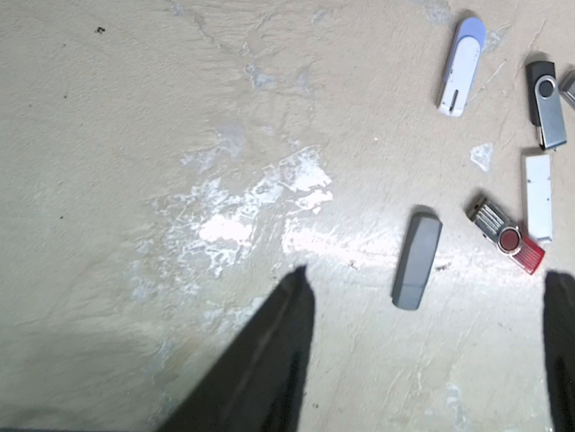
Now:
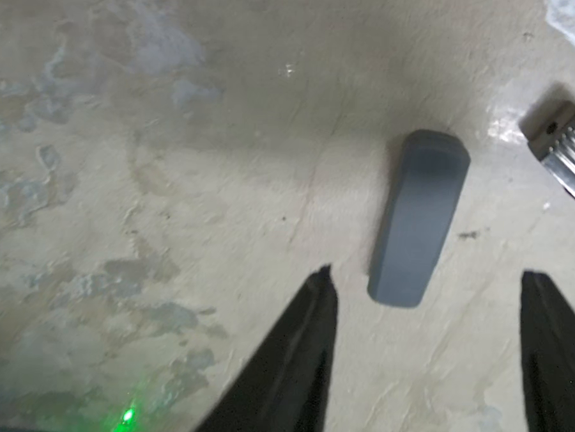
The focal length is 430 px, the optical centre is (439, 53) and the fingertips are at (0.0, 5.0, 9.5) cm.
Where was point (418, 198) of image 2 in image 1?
[419, 246]
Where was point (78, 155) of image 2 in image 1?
[256, 234]
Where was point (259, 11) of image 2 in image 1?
[353, 159]
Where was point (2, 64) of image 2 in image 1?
[233, 188]
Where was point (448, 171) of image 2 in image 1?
[432, 231]
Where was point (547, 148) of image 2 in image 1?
[475, 215]
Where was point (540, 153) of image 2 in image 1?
[471, 218]
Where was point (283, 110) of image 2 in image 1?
[359, 205]
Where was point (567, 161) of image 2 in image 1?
[483, 221]
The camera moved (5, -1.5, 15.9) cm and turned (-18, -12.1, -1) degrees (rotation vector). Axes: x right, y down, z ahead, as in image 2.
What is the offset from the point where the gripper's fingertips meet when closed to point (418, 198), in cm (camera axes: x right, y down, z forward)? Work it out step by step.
Same point in image 1: (419, 246)
Lens distortion: small, but non-square pixels can throw off triangulation
Estimated depth ≈ 12.0 cm
Right of the camera ≈ -0.6 cm
Down from the camera ≈ 3.8 cm
Offset = (right, down, depth) - fingertips = (-0.6, 3.8, 12.0) - (0.0, 5.0, 9.5) = (-0.6, -1.2, 2.5) cm
Between the fingers? no
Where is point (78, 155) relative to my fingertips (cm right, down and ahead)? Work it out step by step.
Same point in image 1: (256, 234)
Lens distortion: small
Corrected for the turn = (256, 234) rotated by (18, 12.1, 1) degrees = (364, 81)
Shift in x = 364 - 78 = 286 px
Pixels from centre = 364 - 439 = -75 px
Depth = (focal length · move right - pixels from centre · move ahead) / shift = (430 · 5 - (-75) · 15.9) / 286 = (2150 - (-1192.5)) / 286 = 3342.5 / 286 = 11.7 cm
Right of the camera ≈ -9.8 cm
Down from the camera ≈ 2.6 cm
Offset = (right, down, depth) - fingertips = (-9.8, 2.6, 11.7) - (0.0, 5.0, 9.5) = (-9.8, -2.4, 2.2) cm
Between the fingers? no
